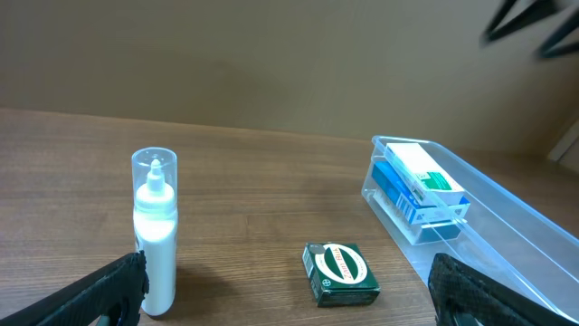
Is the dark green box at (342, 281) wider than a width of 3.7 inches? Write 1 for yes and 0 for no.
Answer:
0
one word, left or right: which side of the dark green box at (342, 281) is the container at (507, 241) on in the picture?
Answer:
Right.
